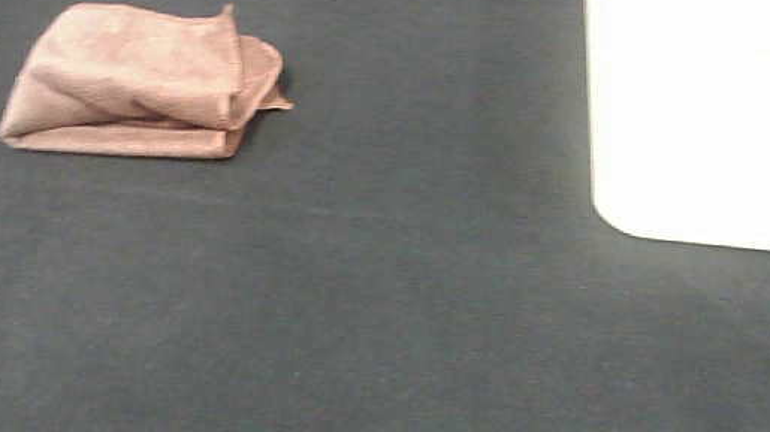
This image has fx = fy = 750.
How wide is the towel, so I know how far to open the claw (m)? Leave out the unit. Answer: 0.179
